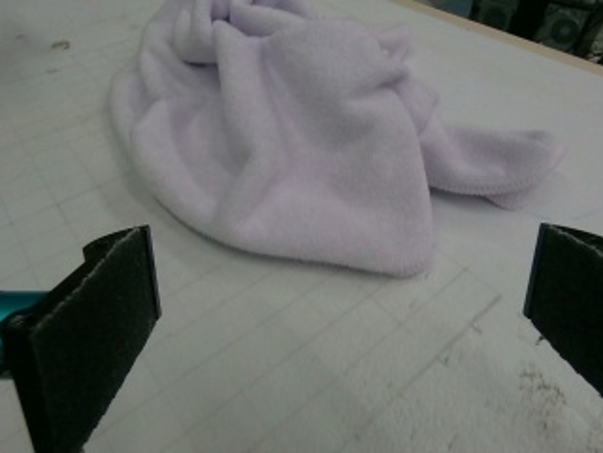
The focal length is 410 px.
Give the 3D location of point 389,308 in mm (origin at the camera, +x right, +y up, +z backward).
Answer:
(40, -37, -186)

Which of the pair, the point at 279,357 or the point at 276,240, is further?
the point at 276,240

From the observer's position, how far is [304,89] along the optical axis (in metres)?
0.215

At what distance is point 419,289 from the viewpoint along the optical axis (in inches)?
7.64

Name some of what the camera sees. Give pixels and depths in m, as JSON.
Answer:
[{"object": "towel", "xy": [313, 142], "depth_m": 0.218}]

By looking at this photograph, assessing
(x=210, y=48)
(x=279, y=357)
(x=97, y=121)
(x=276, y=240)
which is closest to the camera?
(x=279, y=357)

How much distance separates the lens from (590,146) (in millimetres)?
279

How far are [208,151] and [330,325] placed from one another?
0.393 feet

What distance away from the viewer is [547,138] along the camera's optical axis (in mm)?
228

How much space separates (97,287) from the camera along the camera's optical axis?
0.071 m

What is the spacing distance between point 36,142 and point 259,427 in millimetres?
243

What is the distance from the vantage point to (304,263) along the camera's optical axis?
0.667 ft

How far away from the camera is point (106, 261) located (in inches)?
2.94

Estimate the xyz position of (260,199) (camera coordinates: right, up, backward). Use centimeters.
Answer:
(-2.0, 1.4, -20.4)

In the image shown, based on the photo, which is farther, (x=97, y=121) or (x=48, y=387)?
(x=97, y=121)

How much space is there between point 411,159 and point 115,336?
166 millimetres

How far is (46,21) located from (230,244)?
1.290ft

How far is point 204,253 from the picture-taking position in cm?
20.5
